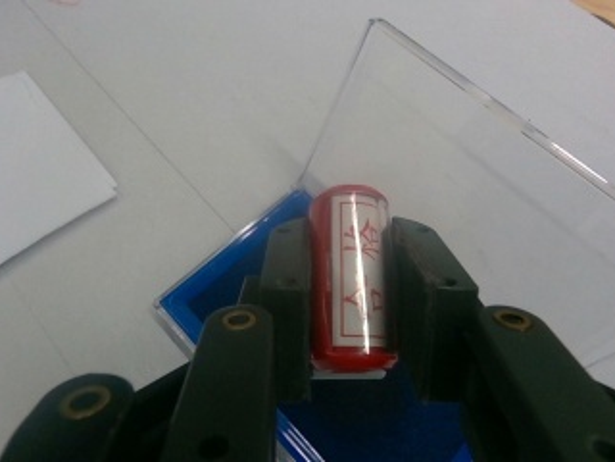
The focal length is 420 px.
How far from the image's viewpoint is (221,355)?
0.063 metres

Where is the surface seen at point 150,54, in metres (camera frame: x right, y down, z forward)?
(-0.095, -0.107, 0.252)

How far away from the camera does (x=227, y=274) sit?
0.181 meters

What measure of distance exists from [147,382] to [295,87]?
17.6cm

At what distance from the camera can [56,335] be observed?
18.0 cm

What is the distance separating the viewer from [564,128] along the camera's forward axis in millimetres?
249

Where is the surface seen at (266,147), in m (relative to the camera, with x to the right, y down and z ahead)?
(-0.022, -0.046, 0.228)

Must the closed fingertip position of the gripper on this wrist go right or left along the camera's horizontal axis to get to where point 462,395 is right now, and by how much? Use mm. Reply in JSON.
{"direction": "right", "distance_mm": 19}

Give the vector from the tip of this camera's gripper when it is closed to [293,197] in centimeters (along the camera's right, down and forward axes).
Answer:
(-1.7, -2.4, 8.5)

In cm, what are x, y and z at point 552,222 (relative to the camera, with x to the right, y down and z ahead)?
(13.1, -0.5, 22.0)

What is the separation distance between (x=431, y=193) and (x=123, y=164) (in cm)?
16.3

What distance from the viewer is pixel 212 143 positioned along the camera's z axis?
8.94 inches

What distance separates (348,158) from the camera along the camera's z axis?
22.8 centimetres

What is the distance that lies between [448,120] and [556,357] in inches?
8.13

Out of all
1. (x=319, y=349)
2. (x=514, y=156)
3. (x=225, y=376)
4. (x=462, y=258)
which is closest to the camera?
(x=225, y=376)

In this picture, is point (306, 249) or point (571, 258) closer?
point (306, 249)

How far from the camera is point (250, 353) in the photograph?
2.51 inches

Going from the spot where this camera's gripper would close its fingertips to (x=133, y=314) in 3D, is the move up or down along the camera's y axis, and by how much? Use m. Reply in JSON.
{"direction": "down", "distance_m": 0.029}

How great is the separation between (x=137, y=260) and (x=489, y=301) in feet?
0.553

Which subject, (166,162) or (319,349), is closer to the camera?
(319,349)

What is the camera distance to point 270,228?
0.191 meters

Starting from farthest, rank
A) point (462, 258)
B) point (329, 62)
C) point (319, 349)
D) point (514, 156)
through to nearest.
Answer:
point (329, 62)
point (514, 156)
point (462, 258)
point (319, 349)

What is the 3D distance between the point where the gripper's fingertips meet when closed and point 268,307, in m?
0.039

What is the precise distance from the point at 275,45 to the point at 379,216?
0.197 meters

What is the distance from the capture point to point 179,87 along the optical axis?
0.796 feet

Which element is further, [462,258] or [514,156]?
[514,156]

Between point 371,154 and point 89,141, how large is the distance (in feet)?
0.499
